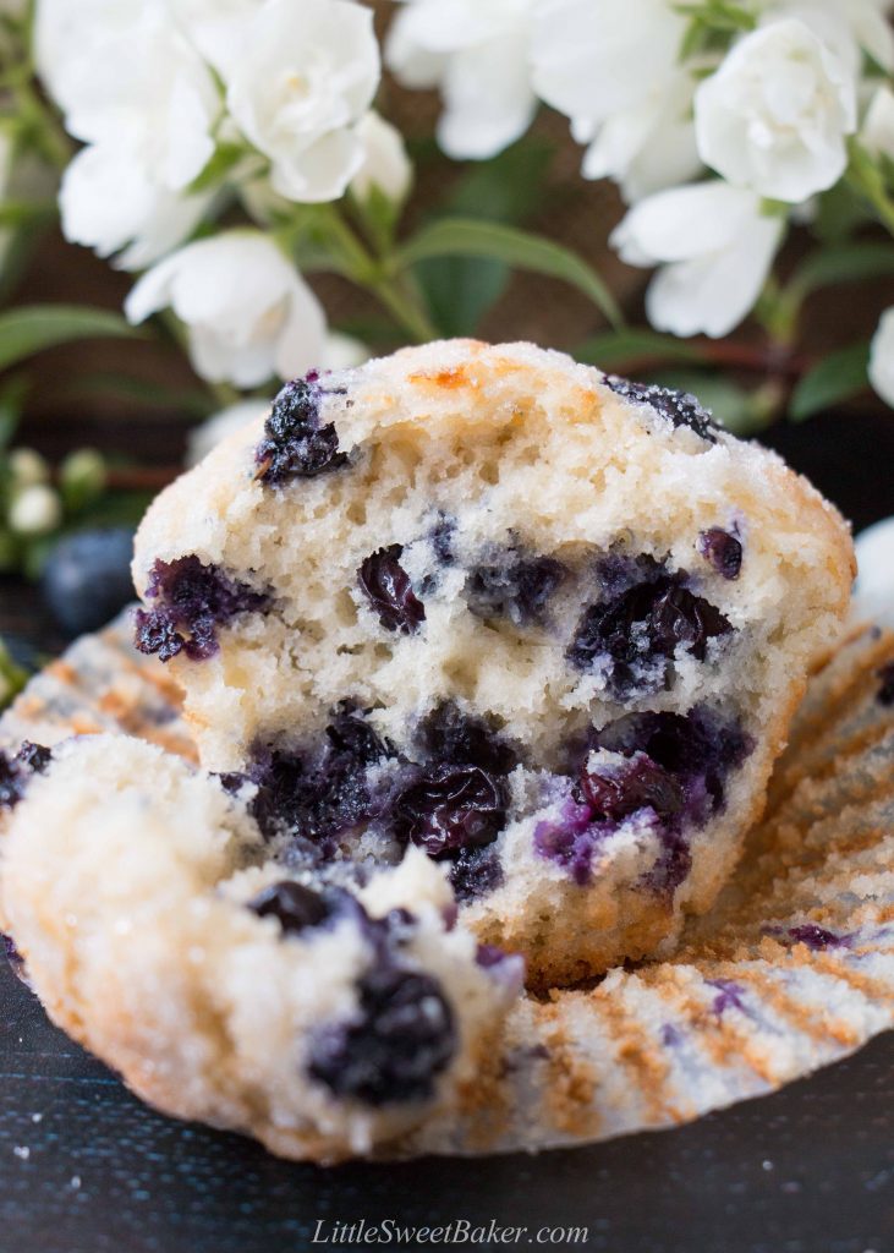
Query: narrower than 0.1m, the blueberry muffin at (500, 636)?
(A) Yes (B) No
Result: A
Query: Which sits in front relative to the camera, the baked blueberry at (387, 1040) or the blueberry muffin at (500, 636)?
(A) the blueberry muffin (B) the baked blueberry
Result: B
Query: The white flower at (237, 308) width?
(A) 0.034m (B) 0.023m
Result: B
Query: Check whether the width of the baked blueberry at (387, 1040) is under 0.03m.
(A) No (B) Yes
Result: B
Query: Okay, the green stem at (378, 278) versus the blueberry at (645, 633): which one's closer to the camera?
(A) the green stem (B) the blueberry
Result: B
